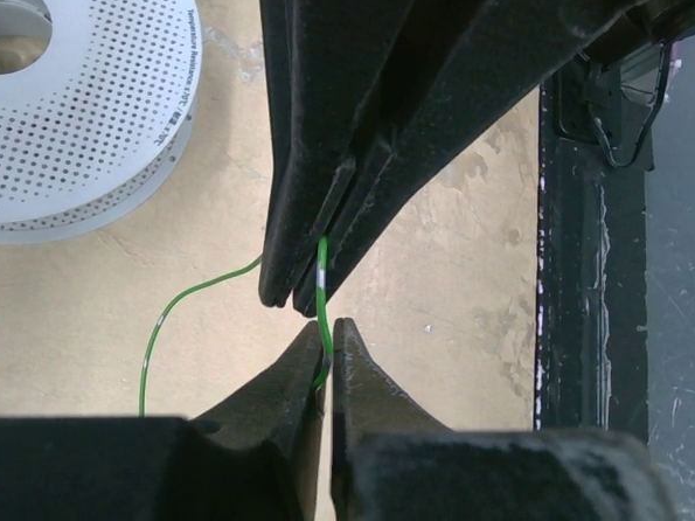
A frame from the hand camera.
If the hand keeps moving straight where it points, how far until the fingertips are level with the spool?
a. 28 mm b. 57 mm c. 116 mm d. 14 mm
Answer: c. 116 mm
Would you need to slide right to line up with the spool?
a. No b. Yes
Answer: a. No
